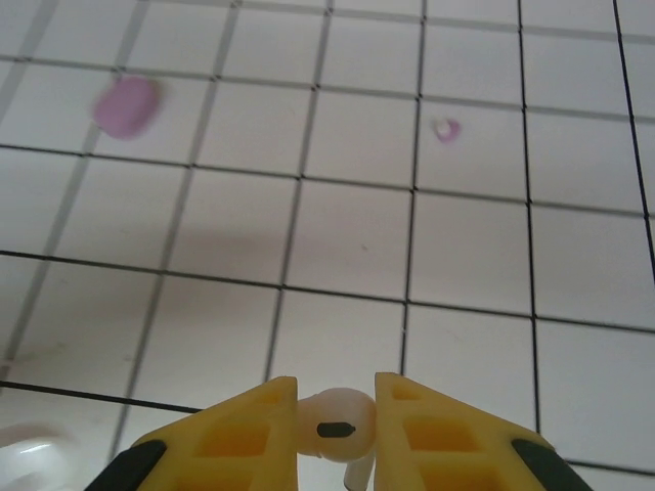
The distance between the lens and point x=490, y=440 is 6.2 cm.
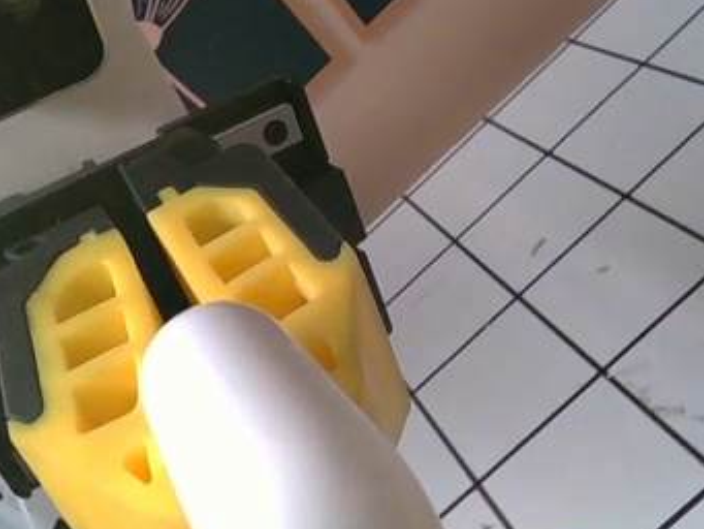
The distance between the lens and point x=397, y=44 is 76.8 cm.
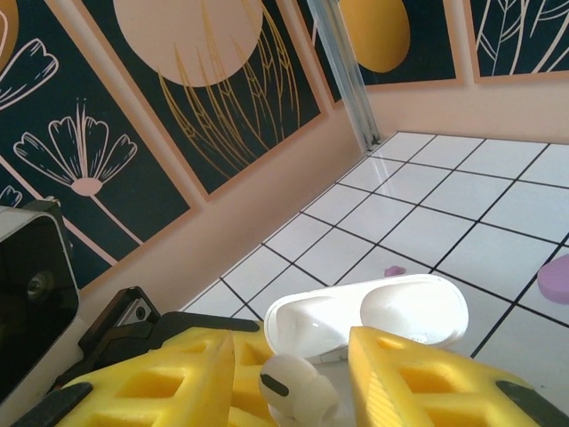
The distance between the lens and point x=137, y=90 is 56.6 cm.
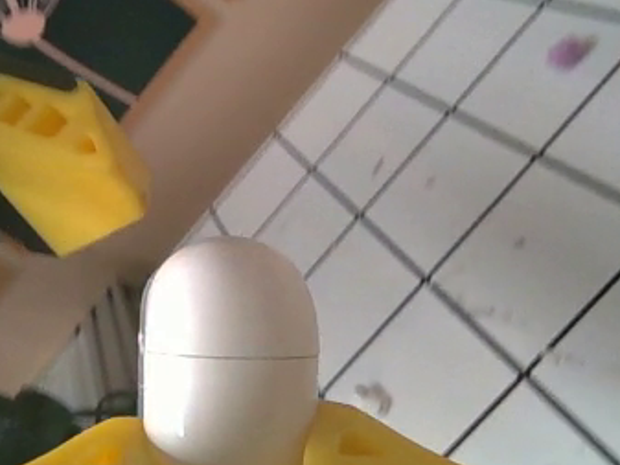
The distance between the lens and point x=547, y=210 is 42.8 cm.
